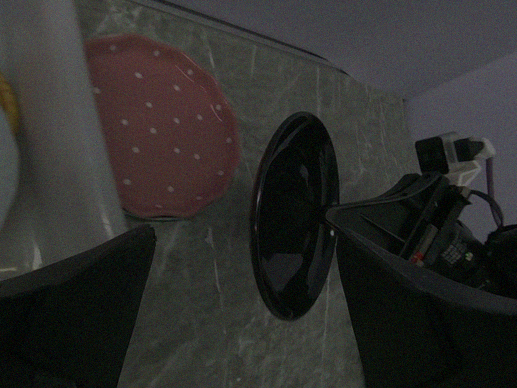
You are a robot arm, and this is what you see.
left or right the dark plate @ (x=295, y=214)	right
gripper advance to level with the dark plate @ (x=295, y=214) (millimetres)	74
